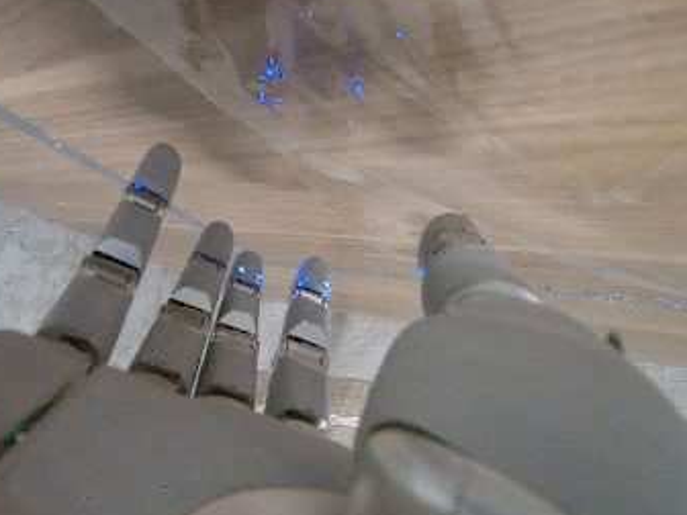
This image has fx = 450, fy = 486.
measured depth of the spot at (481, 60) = 12.2 centimeters
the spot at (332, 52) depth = 12.6 centimeters
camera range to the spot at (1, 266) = 39.5 centimeters
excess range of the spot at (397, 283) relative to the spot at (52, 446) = 33.6 centimeters
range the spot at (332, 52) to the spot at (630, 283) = 22.5 centimeters
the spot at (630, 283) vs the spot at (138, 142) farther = The spot at (630, 283)
